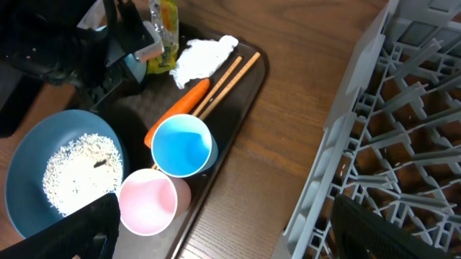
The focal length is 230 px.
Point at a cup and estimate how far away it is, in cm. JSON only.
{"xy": [154, 194], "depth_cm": 29.5}
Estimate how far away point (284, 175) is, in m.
0.335
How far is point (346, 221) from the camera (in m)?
0.075
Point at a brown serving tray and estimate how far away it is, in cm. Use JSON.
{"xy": [133, 114], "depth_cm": 39.6}
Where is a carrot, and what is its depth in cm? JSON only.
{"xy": [188, 101], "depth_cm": 36.0}
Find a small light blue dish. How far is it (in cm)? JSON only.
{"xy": [32, 215], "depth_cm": 35.5}
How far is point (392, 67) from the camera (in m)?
0.321
